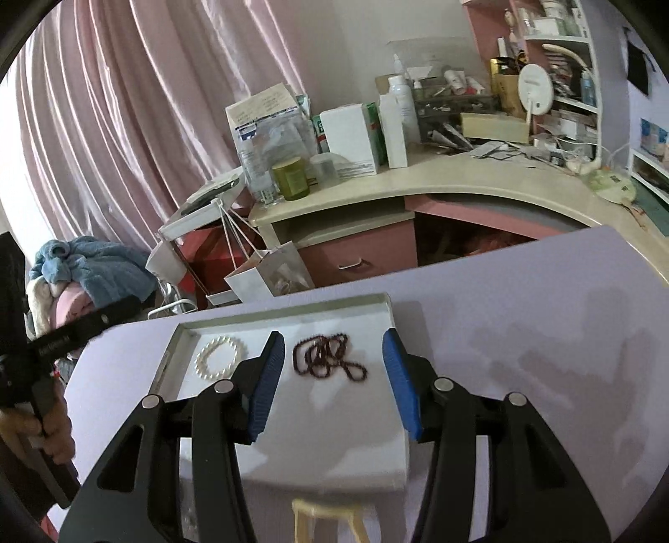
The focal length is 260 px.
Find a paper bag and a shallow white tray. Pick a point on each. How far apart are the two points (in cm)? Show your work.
Paper bag: at (275, 272), depth ~ 62.5 cm
Shallow white tray: at (335, 432), depth ~ 19.2 cm
Offset across the image ~ 20.0 cm
Depth offset = 62.5 - 19.2 = 43.3 cm
Straight-line distance = sqrt(offset across the image**2 + depth offset**2) = sqrt(20.0**2 + 43.3**2) = 47.7 cm
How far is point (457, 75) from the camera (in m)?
0.62
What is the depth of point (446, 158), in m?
0.61
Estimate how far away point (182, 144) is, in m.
0.78
